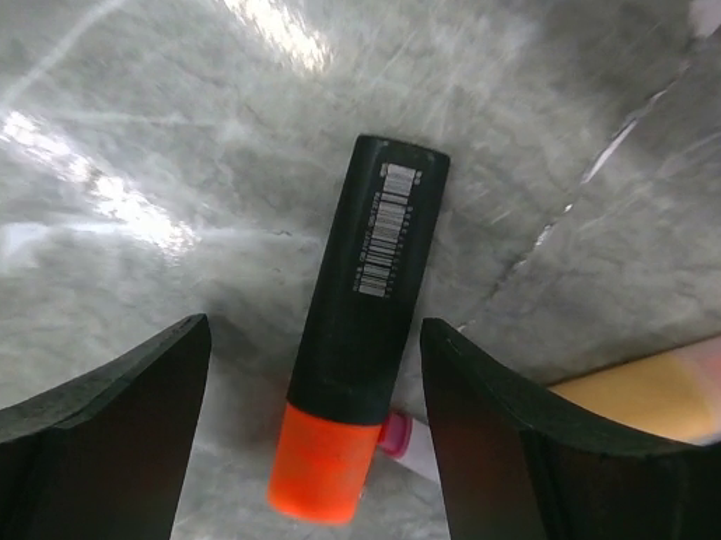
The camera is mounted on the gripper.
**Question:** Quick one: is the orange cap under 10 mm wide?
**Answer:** no

